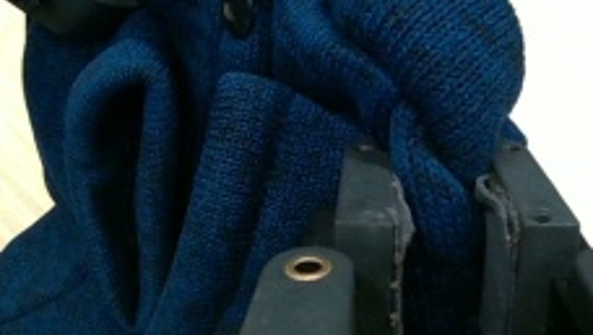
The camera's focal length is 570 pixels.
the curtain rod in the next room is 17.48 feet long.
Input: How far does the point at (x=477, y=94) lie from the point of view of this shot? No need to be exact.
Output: 8 centimetres.
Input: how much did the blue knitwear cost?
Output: can't tell from the photo.
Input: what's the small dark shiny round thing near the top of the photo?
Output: it looks like a button on the knitted garment.
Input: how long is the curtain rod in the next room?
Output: 17.48 feet
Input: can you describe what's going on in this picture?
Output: a bunched-up piece of knitted clothing fills most of the view, with part of it between the two dark jaws of a gripper. the surface behind it is pale and brightly lit.
